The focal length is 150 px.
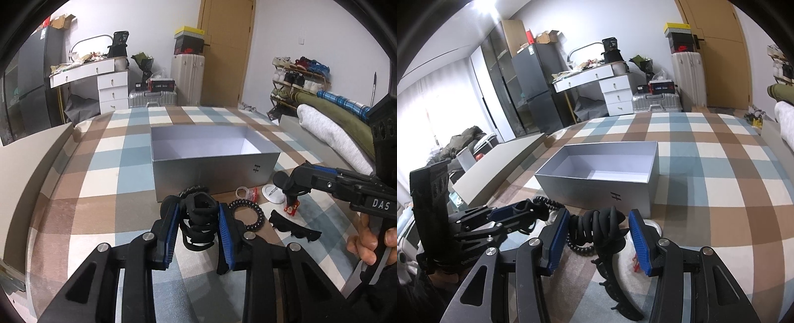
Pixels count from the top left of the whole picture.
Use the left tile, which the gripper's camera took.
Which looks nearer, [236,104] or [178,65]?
[178,65]

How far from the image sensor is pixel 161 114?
0.46 metres

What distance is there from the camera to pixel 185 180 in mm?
179

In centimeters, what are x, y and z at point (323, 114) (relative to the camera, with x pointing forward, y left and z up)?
(32.9, -38.1, 16.7)

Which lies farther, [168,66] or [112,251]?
[168,66]

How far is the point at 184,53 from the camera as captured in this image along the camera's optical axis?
1.33 meters

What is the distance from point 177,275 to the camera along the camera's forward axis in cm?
12.0

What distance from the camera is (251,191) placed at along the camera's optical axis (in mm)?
201

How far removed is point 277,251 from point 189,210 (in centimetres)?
6.4

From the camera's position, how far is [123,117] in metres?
0.43

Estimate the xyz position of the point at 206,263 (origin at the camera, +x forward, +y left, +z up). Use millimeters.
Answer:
(134, -8, -95)

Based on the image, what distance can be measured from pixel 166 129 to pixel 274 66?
2113 millimetres

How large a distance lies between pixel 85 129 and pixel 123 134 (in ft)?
0.48

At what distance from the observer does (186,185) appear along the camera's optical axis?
7.25 inches

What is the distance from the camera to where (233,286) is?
4.49 inches

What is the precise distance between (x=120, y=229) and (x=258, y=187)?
8.20 inches

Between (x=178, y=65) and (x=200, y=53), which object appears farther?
(x=200, y=53)
